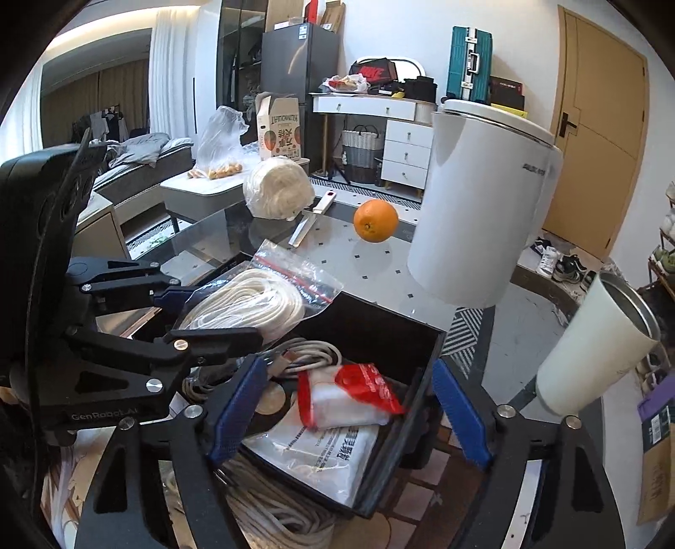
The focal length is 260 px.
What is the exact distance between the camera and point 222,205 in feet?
2.72

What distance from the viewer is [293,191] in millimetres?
416

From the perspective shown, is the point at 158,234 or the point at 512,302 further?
the point at 158,234

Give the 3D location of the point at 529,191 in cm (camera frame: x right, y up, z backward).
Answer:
(17.6, 9.9, -19.5)

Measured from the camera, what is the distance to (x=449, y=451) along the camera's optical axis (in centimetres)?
15.9

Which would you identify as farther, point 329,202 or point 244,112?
point 244,112

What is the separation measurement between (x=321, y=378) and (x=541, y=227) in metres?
0.36

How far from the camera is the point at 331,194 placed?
50.4 cm

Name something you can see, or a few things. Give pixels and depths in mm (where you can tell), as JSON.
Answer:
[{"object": "white printed pouch", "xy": [325, 456]}, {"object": "box", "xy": [380, 313], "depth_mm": 167}, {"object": "grey cable coil", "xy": [308, 351]}, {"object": "knife", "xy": [310, 220], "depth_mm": 421}]

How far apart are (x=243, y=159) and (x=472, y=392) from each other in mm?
1258

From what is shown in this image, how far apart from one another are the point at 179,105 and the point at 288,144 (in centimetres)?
276.1

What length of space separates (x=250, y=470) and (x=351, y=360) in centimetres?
11.8

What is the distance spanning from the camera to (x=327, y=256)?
345 mm

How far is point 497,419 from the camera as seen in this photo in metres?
0.07

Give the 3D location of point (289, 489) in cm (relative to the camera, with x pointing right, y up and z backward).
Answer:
(-3.6, -11.6, -11.7)

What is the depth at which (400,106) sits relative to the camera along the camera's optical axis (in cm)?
140.9

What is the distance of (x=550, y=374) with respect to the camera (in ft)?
0.58

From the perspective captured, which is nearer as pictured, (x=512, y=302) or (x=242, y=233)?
(x=512, y=302)
